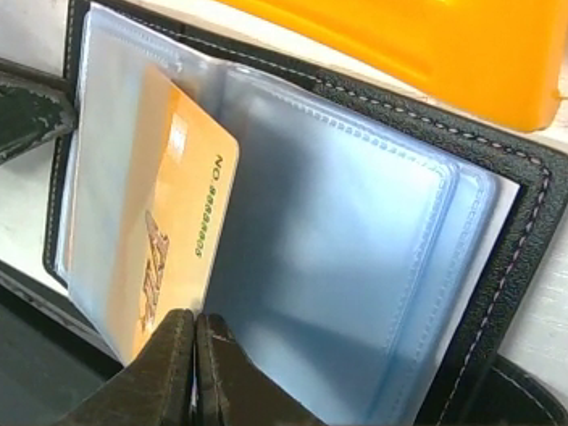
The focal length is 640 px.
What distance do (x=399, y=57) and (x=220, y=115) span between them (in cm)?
7.1

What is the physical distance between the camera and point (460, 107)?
0.309 feet

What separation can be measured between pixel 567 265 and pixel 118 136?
11.9 cm

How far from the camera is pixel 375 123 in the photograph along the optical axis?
13.4cm

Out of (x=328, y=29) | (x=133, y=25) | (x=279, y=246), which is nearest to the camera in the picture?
(x=328, y=29)

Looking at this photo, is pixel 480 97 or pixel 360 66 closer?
pixel 480 97

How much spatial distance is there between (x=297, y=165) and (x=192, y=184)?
0.080 ft

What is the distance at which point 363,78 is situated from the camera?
0.14 meters

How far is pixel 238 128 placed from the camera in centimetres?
15.7

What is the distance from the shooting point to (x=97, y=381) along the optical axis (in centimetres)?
23.3

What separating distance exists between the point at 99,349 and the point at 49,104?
9.7 cm

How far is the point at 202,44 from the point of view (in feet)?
0.53

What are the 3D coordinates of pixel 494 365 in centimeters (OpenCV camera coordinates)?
(4.1, 3.0, 12.9)

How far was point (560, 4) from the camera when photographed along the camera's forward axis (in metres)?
0.07

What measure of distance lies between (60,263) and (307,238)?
11.6 centimetres

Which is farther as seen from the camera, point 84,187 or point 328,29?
point 84,187

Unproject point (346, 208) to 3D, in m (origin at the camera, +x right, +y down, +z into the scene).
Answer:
(0.013, -0.001, 0.141)

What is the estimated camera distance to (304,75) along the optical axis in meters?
0.14

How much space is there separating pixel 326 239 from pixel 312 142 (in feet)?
0.07

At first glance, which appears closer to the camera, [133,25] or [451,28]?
[451,28]

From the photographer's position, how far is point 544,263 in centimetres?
12.2

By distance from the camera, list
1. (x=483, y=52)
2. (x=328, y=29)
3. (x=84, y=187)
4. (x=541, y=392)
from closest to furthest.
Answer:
(x=483, y=52), (x=328, y=29), (x=541, y=392), (x=84, y=187)

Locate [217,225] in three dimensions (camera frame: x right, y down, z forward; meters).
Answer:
(-0.015, 0.003, 0.137)
